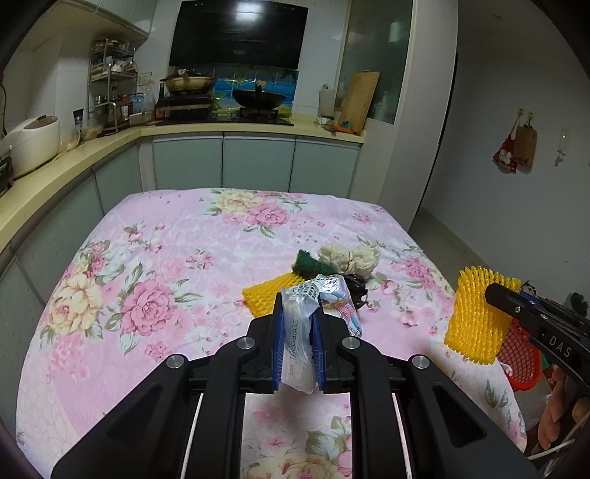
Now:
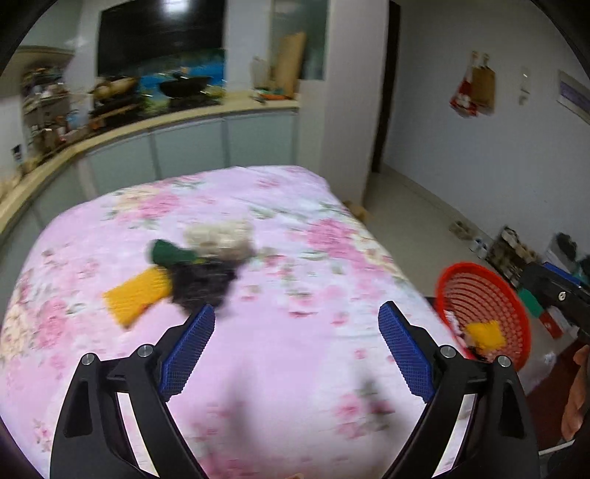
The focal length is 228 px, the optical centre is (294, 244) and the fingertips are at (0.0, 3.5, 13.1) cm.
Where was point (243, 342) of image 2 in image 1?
[375, 341]
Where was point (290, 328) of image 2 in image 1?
[404, 333]
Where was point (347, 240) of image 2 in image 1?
[430, 276]
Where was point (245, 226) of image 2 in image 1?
[375, 254]
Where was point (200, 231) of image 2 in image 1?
[339, 250]
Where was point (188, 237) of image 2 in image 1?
[322, 252]
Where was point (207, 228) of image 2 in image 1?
[345, 249]
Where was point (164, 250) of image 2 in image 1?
[309, 260]
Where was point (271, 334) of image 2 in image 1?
[394, 337]
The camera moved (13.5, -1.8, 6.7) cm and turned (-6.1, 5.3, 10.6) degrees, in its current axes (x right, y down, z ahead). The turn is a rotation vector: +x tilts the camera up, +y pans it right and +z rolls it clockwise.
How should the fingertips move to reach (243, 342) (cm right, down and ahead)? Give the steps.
In image 1: (375, 341)
Lens distortion: too large to triangulate
Depth by eye ≈ 18.8 cm
Right of the camera ≈ -4.6 cm
Down from the camera ≈ 8.7 cm
Offset = (right, down, depth) - fingertips = (-4.6, 8.7, 18.8) - (0.0, 3.5, 13.1) = (-4.6, 5.2, 5.7) cm
Would the fingertips close on that exact spot? no
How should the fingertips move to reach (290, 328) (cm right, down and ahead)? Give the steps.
In image 1: (404, 333)
Lens distortion: too large to triangulate
Depth by eye ≈ 20.2 cm
Right of the camera ≈ -0.4 cm
Down from the camera ≈ 7.7 cm
Offset = (right, down, depth) - fingertips = (-0.4, 7.7, 20.2) - (0.0, 3.5, 13.1) = (-0.4, 4.2, 7.1) cm
Would the fingertips close on that exact spot? no
